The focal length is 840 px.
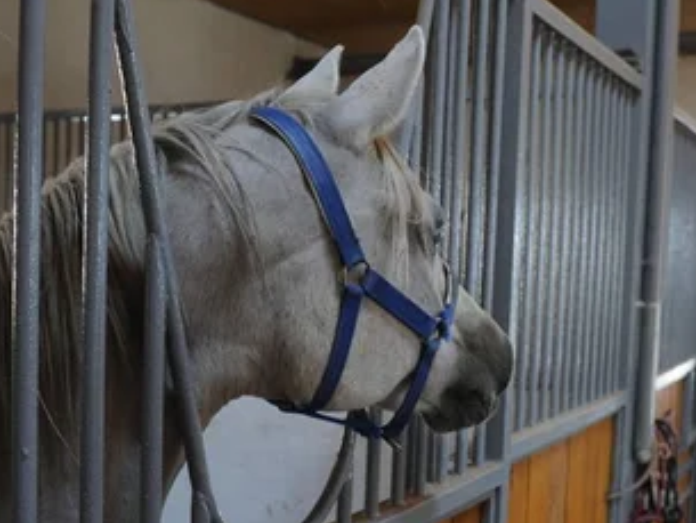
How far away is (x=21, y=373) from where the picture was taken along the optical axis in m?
0.76

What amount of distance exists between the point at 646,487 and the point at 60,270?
2.20 m

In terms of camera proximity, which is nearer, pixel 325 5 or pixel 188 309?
pixel 188 309

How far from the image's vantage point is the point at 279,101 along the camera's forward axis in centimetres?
109

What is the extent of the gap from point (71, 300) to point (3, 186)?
365cm

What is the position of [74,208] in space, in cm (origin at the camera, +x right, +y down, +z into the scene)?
(-28, -5, 91)

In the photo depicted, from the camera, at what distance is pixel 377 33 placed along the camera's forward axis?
6636mm

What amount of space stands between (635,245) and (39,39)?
79.9 inches

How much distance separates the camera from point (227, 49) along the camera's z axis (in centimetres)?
609

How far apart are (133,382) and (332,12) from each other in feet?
18.5

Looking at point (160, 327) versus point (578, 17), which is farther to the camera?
point (578, 17)

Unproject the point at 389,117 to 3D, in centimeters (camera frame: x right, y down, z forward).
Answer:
(5, -18, 106)

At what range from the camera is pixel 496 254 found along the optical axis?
1607mm

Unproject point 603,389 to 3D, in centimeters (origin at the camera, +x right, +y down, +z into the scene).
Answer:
(74, 37, 237)

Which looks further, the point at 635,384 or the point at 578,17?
the point at 578,17

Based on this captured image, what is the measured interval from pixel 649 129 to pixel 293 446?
1.40 meters

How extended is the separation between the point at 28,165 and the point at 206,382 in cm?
37

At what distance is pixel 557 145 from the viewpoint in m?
1.92

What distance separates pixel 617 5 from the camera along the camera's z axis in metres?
2.46

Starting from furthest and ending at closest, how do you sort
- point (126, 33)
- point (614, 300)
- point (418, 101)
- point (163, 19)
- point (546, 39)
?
point (163, 19)
point (614, 300)
point (546, 39)
point (418, 101)
point (126, 33)

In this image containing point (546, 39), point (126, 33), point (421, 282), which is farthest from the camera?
point (546, 39)

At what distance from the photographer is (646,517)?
2518mm

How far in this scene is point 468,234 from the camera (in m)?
1.49
